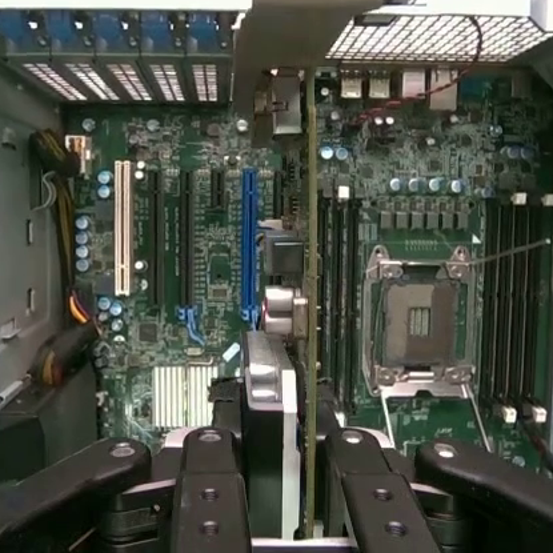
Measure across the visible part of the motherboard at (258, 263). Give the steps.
True size ~ 31.7 cm
Opposite edges: (76, 261), (547, 268)
Size in the image = sqrt((547 - 76)**2 + (268 - 261)**2) = 471 px
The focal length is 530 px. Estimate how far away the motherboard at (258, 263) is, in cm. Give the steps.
Depth = focal length * true size / size in the image = 530 * 31.7 / 471 = 35.7 cm
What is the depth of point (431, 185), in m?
0.345
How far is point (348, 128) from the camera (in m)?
0.346
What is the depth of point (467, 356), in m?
0.356
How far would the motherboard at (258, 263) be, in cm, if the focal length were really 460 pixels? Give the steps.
Depth = focal length * true size / size in the image = 460 * 31.7 / 471 = 31.0 cm
